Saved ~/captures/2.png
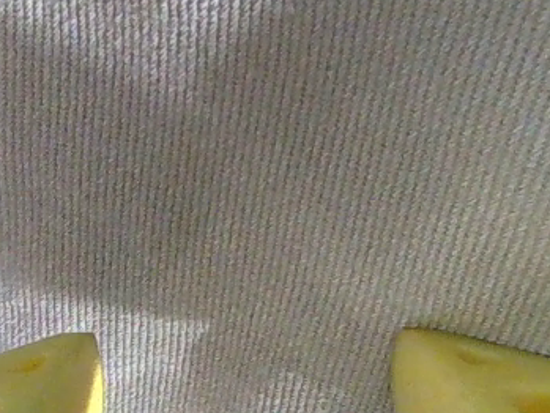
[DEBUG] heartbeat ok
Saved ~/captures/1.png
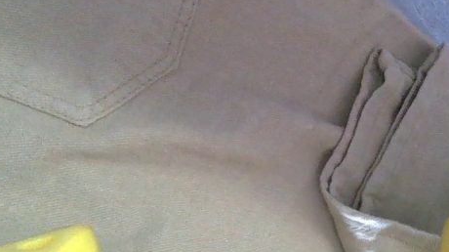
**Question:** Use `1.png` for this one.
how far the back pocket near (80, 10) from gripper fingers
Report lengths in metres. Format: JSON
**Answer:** {"value_m": 0.158}

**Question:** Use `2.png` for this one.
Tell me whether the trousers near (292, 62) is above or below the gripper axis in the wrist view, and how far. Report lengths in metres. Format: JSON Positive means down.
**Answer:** {"down_m": -0.044}

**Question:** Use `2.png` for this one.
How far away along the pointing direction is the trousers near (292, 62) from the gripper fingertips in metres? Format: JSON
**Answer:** {"value_m": 0.009}

